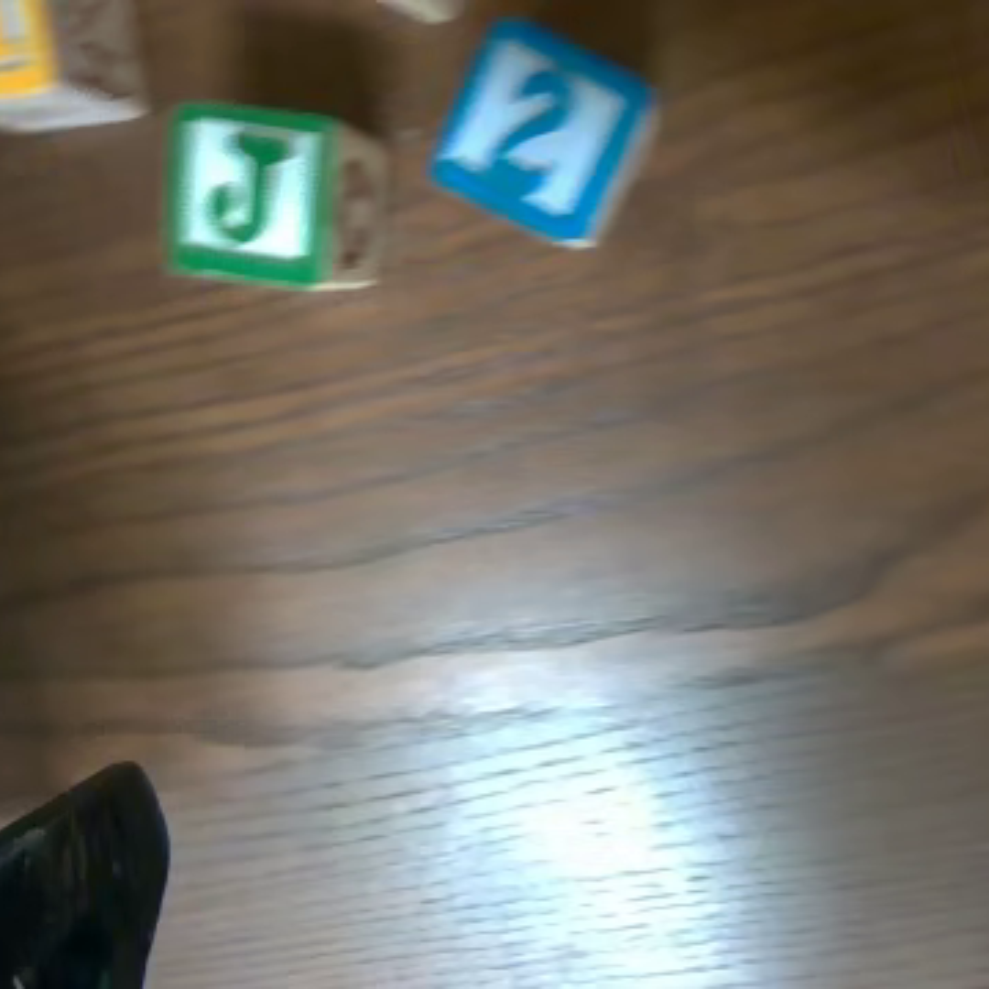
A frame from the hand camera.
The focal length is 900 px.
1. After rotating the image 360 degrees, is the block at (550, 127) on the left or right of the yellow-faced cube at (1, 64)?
right
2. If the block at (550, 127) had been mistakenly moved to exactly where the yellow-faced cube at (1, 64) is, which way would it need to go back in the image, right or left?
right
